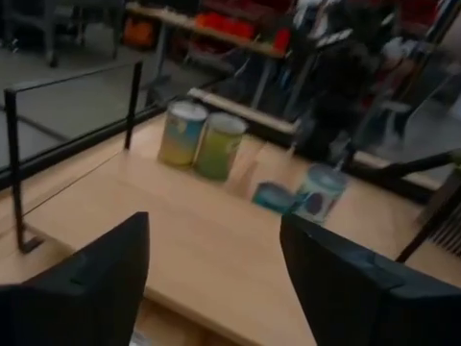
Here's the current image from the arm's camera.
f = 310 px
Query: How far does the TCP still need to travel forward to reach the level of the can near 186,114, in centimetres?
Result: 41.6 centimetres
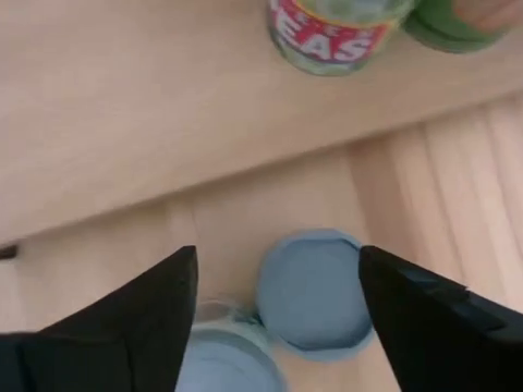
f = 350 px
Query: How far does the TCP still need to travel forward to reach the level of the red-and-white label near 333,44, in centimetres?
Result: 5.9 centimetres
